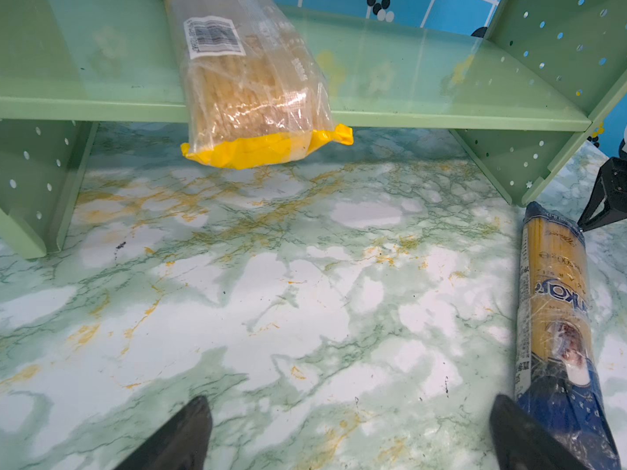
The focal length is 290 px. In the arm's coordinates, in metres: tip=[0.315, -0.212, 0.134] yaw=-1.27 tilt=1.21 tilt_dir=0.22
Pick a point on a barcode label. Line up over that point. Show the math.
Barcode label: pixel (212, 36)
Going straight down, the gripper lands at: (304, 467)
Error right in the picture ~ -0.076 m
Error up in the picture ~ 0.139 m
Picture right, in the arm's axes = (cos(yaw), sin(yaw)) = (cos(-1.27), sin(-1.27)) = (0.296, -0.955)
Picture up, in the arm's axes = (-sin(yaw), cos(yaw)) = (0.955, 0.296)
Move = error right * picture right + error up * picture up = -0.076 * (0.296, -0.955) + 0.139 * (0.955, 0.296) = (0.110, 0.114) m
Goal = tip + move = (0.315, -0.212) + (0.110, 0.114) = (0.425, -0.098) m
Length of the move = sqrt(0.110**2 + 0.114**2) = 0.158 m
Lined up to begin with (within 0.02 m)? 0.158 >= 0.02, so no
